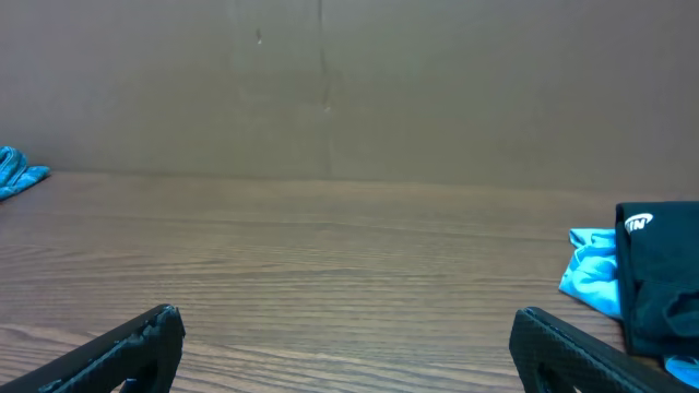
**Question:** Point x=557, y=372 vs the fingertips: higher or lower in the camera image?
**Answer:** Lower.

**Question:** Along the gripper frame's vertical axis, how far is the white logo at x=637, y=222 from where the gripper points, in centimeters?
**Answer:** 9.9cm down.

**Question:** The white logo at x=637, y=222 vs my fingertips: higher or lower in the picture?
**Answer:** Higher.

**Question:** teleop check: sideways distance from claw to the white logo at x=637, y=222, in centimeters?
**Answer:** 29.0cm right.

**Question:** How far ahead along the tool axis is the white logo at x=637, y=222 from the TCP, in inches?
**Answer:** ~9.4in.

